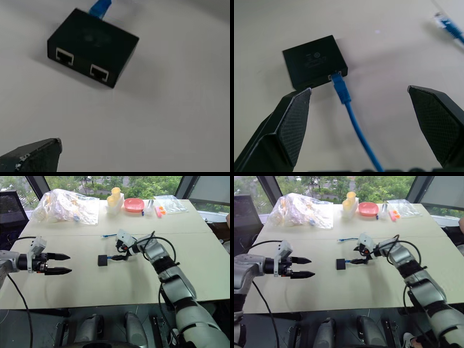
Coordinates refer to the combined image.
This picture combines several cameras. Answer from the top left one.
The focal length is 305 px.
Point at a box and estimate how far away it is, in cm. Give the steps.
Position in the image: (94, 46)
Edges: (56, 30), (126, 63)
Size in pixels = √((126 - 56)² + (63 - 30)²) = 77 px
Real size ≈ 5.1 cm
Depth = focal length × real size / size in pixels = 305 × 5.1 / 77 = 20.2 cm
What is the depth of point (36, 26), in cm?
21.0
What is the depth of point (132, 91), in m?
0.206
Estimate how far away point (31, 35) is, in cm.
20.5
